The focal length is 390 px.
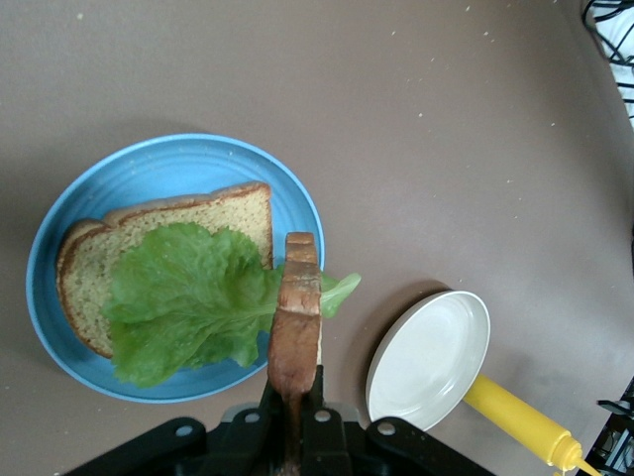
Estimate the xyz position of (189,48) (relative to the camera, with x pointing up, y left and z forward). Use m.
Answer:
(0.124, 0.083, 0.244)

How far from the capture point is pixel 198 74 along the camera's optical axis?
0.825 ft

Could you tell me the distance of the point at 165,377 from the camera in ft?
0.831

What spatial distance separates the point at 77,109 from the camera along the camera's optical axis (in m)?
0.224

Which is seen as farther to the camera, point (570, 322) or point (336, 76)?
point (570, 322)

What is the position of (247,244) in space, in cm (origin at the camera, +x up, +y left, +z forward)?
(-0.2, 5.4, 28.3)

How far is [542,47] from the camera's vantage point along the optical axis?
417 millimetres

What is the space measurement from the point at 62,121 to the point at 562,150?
0.549 metres

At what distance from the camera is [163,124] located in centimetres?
25.1

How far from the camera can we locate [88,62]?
220mm

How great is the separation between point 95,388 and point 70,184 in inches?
5.34

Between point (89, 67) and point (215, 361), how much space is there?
214 millimetres

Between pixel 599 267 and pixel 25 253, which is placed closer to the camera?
pixel 25 253

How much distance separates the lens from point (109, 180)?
23.4 centimetres

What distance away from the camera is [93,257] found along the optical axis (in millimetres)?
235

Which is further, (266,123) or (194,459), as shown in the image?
(266,123)

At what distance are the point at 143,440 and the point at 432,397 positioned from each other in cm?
48.1
